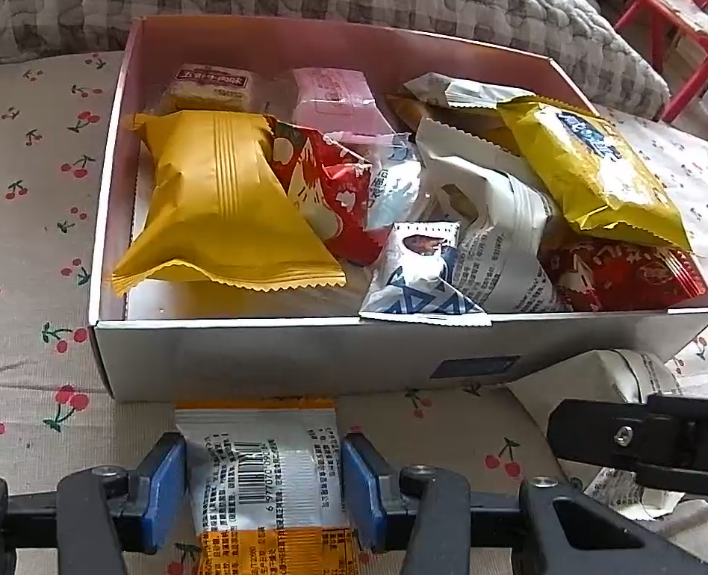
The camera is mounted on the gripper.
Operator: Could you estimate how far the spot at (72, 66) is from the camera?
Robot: 0.274 m
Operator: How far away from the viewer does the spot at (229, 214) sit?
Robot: 0.173 m
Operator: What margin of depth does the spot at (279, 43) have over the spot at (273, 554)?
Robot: 0.148 m
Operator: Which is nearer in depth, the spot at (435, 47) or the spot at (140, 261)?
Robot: the spot at (140, 261)
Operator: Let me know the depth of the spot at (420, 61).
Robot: 0.302 m
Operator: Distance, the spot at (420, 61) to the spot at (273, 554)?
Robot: 0.270 m
